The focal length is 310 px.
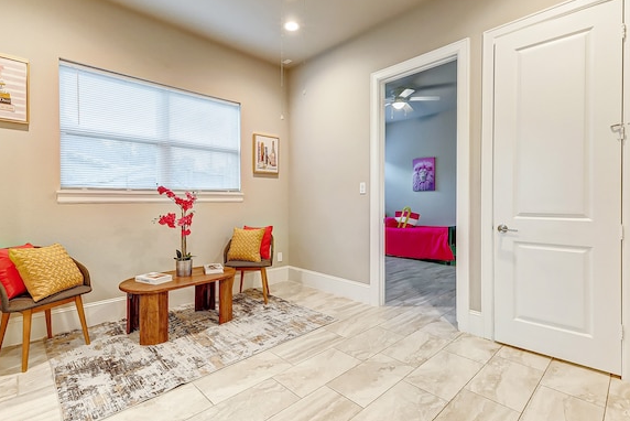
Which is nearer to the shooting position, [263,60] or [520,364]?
[520,364]

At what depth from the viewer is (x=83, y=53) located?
2.69 metres

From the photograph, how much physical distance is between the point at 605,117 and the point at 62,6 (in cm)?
421

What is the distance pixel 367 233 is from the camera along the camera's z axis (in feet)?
11.2

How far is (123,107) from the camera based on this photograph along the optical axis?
297 cm

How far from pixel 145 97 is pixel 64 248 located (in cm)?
162

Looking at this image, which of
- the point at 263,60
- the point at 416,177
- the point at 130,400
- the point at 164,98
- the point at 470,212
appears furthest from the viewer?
the point at 416,177

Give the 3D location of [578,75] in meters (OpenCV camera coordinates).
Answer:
(1.75, -0.90, 2.09)

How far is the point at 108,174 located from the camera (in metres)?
2.89

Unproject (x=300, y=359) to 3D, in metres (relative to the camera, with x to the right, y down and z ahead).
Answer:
(-0.11, 1.06, 2.21)

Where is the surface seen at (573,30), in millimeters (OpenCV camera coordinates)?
(1730, -1210, 2107)

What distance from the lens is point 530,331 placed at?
234 cm

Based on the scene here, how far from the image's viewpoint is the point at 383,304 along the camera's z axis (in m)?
3.39

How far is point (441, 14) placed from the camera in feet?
9.12

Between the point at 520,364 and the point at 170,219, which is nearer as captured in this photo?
the point at 520,364

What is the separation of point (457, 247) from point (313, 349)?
4.96 feet

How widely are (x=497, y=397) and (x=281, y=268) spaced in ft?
9.55

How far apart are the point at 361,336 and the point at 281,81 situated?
336 cm

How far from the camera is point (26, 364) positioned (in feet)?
6.67

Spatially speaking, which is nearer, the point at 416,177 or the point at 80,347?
the point at 80,347

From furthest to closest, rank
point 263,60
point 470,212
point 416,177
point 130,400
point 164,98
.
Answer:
point 416,177, point 263,60, point 164,98, point 470,212, point 130,400

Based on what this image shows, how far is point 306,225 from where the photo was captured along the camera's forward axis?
411cm

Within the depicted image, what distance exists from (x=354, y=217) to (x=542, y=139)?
6.10ft
